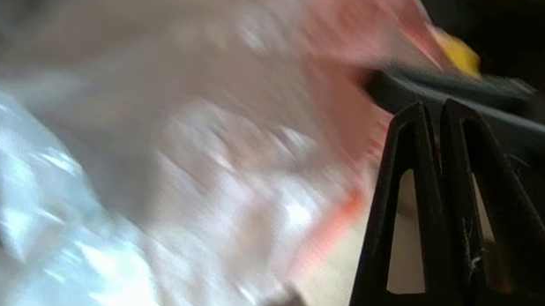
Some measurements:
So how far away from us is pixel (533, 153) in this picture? 0.18 metres
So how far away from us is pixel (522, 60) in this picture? 0.21 metres
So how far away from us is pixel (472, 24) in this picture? 0.22 metres
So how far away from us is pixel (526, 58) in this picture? 0.20 metres
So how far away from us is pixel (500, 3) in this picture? 0.21 metres
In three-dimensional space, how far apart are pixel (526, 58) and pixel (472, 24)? 0.03 metres
